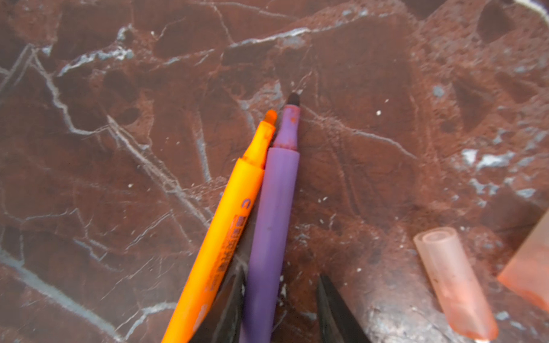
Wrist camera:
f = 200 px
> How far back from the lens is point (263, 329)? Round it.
Approximately 9 centimetres.
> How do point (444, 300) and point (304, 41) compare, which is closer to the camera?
That would be point (444, 300).
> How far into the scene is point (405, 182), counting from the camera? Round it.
9 centimetres, roughly.
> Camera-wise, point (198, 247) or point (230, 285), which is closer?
Point (230, 285) is nearer.
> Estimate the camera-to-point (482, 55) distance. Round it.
The camera is 9 centimetres from point (482, 55).
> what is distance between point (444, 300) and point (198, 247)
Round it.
Around 11 centimetres.
